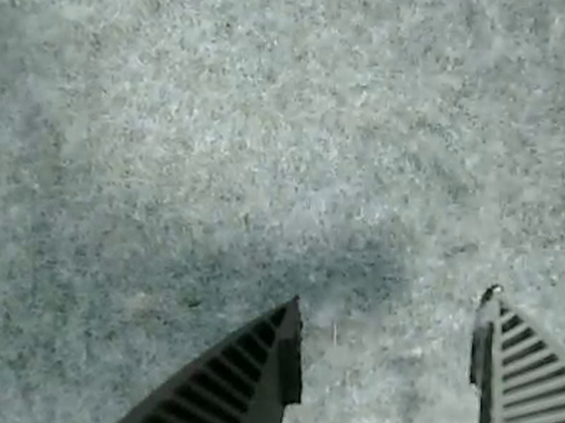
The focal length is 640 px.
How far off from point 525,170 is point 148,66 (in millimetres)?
100

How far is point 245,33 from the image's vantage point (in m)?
0.167

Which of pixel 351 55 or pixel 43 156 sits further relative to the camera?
pixel 43 156

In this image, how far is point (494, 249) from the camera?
14.7 cm

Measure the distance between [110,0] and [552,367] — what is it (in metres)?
0.144

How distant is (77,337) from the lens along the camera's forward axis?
0.574 feet

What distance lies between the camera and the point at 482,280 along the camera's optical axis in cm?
14.7

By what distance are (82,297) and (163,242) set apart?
0.089ft

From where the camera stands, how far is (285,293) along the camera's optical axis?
16.0cm

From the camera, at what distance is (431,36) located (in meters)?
0.154

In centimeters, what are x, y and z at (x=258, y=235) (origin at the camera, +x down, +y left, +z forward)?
(0.6, 0.6, 16.3)

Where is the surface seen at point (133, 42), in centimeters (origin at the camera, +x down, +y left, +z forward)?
(-4.5, 3.9, 17.6)

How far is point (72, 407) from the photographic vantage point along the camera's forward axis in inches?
6.86

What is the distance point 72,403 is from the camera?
0.174 meters

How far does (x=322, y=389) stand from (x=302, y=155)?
2.27 inches

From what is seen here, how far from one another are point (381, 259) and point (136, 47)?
0.280 ft

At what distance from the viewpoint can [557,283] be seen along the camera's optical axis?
0.143m

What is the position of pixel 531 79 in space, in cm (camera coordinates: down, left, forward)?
(-3.1, -5.8, 14.7)

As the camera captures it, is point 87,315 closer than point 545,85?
No
